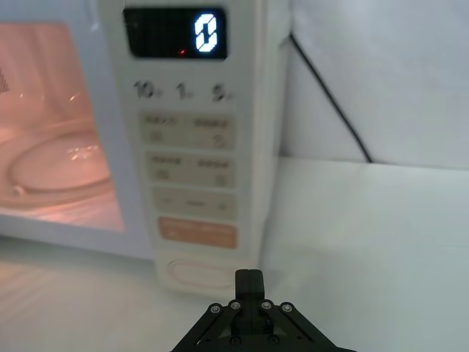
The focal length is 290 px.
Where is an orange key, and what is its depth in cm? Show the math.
Location: (198, 232)
Edge pixels: (159, 226), (237, 237)
Span in the image = √((237 - 159)² + (237 - 226)²) = 79 px
Actual span ≈ 5.9 cm
Distance = focal length × actual span / span in the image = 290 × 5.9 / 79 = 21.7 cm
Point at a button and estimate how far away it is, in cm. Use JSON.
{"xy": [201, 272], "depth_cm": 23.1}
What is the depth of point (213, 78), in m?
0.148
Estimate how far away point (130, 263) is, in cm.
30.0
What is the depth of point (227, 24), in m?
0.133
